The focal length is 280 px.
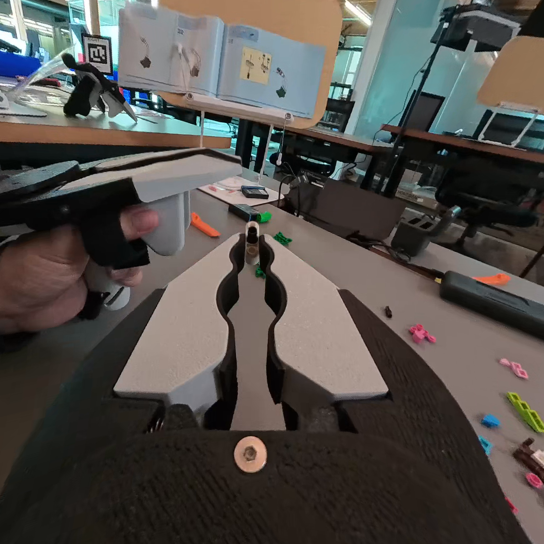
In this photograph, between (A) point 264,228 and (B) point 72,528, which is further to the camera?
(A) point 264,228

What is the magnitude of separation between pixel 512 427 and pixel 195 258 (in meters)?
0.34

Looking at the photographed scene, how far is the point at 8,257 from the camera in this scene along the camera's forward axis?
149 millimetres

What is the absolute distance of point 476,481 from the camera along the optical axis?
54 millimetres

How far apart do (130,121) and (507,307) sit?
0.86m

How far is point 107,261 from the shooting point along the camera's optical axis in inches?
6.15

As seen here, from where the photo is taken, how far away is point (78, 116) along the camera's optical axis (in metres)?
0.62

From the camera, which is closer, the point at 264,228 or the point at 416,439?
the point at 416,439

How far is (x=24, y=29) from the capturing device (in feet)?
14.78

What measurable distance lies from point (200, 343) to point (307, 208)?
0.61m

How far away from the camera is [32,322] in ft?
0.56

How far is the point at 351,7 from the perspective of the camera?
3.67 metres

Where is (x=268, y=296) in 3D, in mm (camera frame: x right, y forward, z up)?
(-2, 111, -9)

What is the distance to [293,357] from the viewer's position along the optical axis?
0.07 metres

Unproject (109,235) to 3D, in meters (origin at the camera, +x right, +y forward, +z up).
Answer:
(-0.093, 0.151, 0.021)

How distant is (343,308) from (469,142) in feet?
5.40

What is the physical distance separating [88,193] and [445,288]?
0.41m

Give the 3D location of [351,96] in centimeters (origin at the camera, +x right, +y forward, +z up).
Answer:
(100.9, 361.9, 229.8)

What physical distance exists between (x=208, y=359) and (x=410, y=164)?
4392 mm

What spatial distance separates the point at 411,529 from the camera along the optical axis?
0.04 meters
